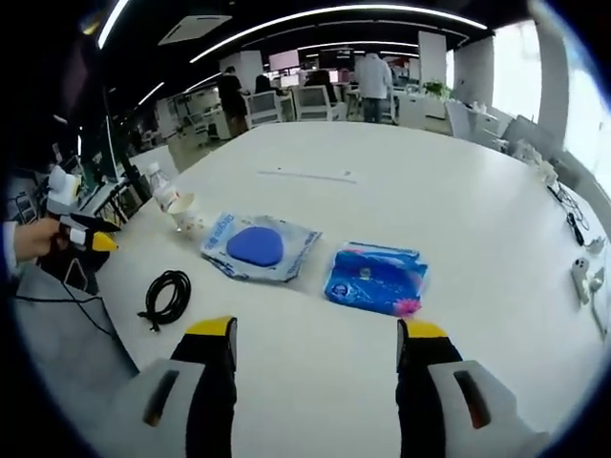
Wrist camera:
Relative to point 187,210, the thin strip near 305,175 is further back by 18.3 centimeters.
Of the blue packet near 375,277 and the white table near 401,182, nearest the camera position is the blue packet.
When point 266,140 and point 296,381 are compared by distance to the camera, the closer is point 296,381.
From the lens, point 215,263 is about 31.9 centimeters away.
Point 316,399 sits 16.5 centimeters from the camera.
